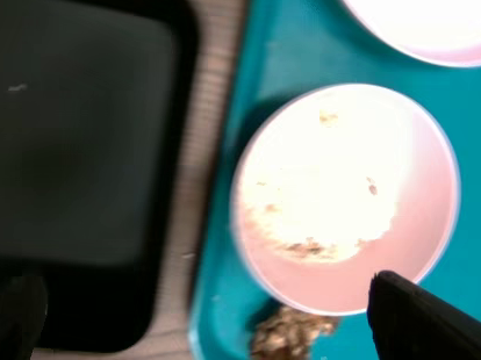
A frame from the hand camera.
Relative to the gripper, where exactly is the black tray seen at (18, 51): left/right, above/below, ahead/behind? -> 4.0 inches to the left, 1.3 inches up and 5.3 inches forward
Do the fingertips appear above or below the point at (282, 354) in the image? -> above
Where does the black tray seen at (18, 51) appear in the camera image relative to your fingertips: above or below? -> above
